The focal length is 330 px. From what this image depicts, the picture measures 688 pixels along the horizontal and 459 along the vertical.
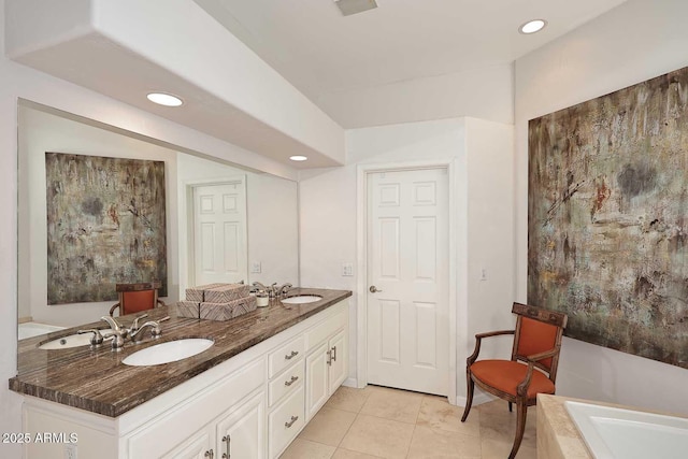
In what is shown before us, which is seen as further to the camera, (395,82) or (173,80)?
(395,82)

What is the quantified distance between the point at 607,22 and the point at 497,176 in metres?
1.24

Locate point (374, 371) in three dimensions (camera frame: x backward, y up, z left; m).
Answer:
(-3.15, -1.37, -0.30)

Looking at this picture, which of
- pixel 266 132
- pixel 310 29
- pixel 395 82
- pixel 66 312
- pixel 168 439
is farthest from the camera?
pixel 395 82

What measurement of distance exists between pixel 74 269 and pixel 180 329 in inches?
22.1

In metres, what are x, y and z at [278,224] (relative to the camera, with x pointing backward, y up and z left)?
(-3.02, 0.05, 0.60)

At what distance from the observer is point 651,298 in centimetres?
194

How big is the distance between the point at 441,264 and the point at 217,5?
259 centimetres

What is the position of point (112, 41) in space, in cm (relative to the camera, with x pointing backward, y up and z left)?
(-106, 61, 75)

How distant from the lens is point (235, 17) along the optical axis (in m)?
2.27

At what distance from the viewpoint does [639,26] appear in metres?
2.05

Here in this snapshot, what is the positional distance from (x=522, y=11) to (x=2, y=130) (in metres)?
2.90

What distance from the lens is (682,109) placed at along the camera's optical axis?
5.90ft

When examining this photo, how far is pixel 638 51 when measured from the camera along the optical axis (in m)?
2.05

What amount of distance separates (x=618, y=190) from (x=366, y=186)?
1.88 m

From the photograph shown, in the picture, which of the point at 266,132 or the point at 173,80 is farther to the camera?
the point at 266,132

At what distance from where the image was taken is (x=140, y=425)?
111 centimetres

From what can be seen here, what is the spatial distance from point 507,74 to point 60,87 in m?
3.22

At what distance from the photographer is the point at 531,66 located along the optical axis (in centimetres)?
278

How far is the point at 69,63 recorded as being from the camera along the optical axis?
1196mm

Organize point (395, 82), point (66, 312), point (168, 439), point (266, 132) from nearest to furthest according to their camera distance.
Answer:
point (168, 439), point (66, 312), point (266, 132), point (395, 82)

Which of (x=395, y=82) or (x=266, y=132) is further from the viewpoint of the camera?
(x=395, y=82)

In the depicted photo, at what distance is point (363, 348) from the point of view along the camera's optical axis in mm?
3119
